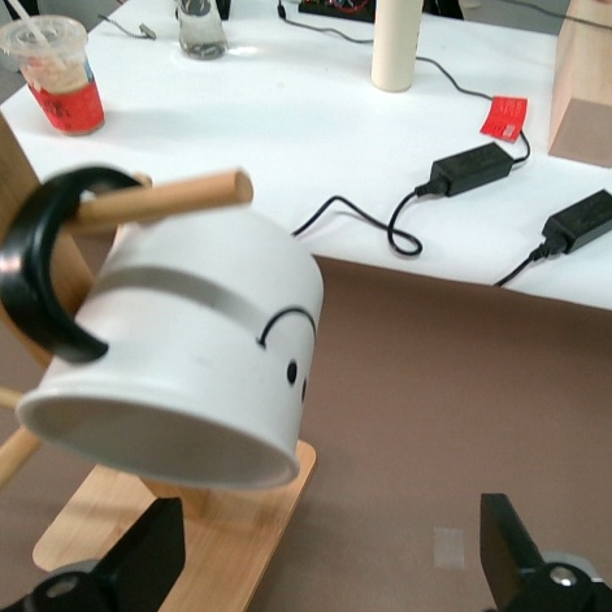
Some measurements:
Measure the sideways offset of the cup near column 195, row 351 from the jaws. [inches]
left: 1.7 in
